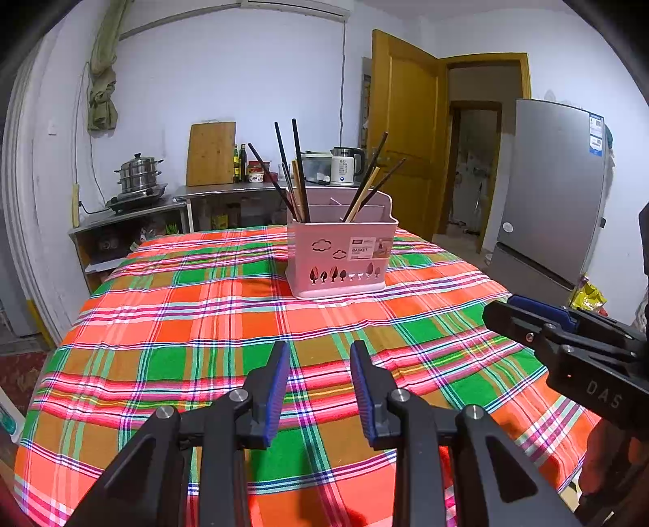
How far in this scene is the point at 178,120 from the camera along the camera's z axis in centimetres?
118.9

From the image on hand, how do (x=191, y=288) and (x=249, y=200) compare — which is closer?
(x=191, y=288)

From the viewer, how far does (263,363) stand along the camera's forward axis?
239mm

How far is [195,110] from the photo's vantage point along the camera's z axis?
120.9 centimetres

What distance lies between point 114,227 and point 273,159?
117.1 cm

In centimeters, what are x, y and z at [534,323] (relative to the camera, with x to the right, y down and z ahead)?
(12.2, 2.3, 10.3)

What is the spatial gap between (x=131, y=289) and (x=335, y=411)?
36.7 cm

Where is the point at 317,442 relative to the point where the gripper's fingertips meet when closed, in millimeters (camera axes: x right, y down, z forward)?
(-4, 90, 37)

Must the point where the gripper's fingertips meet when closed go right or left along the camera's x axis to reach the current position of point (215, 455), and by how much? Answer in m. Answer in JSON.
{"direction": "left", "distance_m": 0.028}

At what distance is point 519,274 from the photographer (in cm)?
90.1

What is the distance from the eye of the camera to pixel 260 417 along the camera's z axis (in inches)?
2.75

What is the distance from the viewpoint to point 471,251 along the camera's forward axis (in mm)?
2767

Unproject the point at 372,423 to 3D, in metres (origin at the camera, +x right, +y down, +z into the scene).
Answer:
(0.016, 0.043, 0.067)

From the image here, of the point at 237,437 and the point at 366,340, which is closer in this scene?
the point at 237,437

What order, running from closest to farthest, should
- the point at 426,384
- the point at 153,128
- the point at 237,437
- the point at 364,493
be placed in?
1. the point at 237,437
2. the point at 364,493
3. the point at 426,384
4. the point at 153,128

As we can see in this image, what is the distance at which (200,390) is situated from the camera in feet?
0.650

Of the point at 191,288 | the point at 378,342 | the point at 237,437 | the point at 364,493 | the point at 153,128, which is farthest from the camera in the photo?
the point at 153,128

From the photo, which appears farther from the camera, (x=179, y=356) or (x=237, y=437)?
(x=179, y=356)

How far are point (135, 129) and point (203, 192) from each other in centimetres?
84.9

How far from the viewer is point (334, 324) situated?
30.1 centimetres

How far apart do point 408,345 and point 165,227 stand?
1.341 m

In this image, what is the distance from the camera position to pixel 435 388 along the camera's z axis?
21.3cm

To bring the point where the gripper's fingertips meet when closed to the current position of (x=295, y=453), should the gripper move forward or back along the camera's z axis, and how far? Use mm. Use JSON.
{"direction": "forward", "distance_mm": 27}

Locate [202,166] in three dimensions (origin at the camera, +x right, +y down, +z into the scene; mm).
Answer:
(-794, -770, 1382)

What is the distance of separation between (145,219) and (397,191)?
171.7 centimetres

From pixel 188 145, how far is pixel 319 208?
1.539m

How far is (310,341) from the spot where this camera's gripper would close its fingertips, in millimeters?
144
